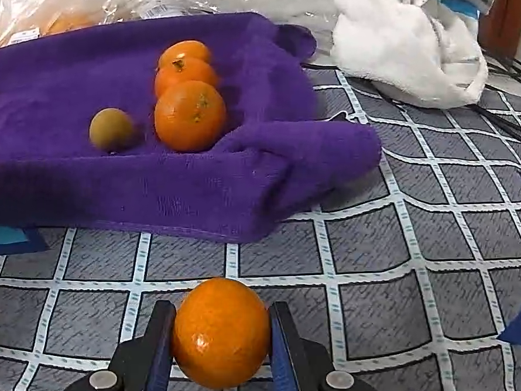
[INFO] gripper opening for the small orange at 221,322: 31 mm
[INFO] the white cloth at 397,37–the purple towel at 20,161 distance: 249 mm
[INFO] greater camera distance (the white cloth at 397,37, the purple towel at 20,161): The white cloth
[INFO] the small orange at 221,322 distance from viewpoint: 104 mm
